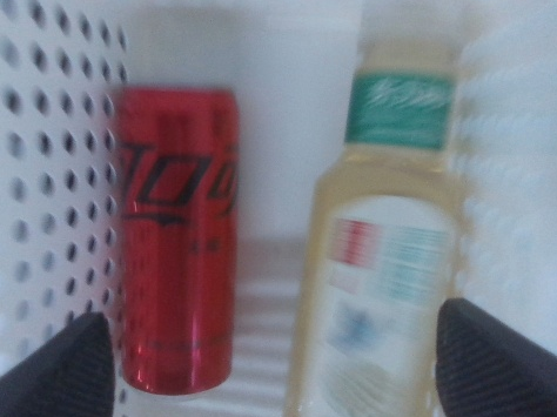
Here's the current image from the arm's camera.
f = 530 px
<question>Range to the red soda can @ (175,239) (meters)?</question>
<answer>0.228 m</answer>
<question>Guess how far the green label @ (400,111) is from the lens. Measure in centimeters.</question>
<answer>20.1 cm</answer>
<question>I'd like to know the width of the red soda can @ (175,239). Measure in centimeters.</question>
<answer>5.0 cm</answer>
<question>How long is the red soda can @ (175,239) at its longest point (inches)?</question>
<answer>5.3 in</answer>
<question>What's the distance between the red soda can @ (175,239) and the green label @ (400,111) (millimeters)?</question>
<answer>105 mm</answer>
